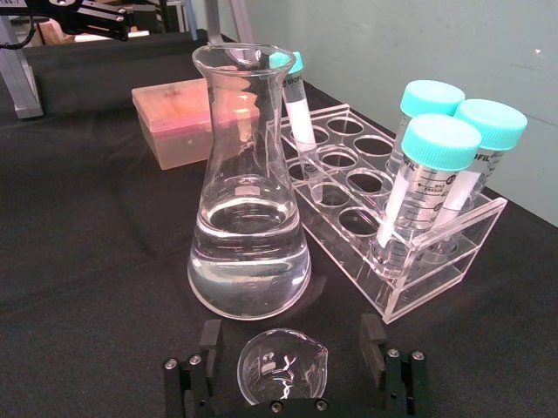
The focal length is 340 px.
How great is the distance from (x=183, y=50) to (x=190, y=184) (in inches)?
16.49

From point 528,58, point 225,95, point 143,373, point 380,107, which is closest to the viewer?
point 225,95

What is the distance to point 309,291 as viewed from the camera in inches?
9.36

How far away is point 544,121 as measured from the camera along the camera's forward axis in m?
0.511

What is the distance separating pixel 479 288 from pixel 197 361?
0.683 feet

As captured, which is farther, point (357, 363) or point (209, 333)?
point (357, 363)

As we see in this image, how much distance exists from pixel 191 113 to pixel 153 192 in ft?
0.278

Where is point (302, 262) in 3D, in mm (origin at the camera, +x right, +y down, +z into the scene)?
(15, 33, 215)

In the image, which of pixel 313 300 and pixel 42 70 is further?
pixel 42 70

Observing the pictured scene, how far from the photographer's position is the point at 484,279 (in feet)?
0.818

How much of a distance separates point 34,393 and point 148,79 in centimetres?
45.4

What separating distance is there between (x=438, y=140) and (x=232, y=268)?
0.412ft

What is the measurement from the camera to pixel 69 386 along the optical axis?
0.186m

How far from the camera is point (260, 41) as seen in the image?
1.109 metres

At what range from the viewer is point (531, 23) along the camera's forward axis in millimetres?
485

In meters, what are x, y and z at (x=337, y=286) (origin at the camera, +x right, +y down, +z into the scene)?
(0.042, 0.054, 0.241)

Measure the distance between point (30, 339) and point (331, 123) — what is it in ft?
0.872

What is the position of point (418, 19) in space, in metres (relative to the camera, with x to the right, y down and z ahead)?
(0.260, -0.351, 0.626)

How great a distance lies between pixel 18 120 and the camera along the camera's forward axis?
0.410 metres

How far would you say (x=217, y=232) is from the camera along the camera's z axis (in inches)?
7.41

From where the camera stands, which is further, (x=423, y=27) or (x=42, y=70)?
(x=423, y=27)

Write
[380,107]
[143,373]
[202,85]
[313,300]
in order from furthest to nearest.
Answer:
[380,107], [202,85], [313,300], [143,373]

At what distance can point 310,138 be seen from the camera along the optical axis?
0.859ft
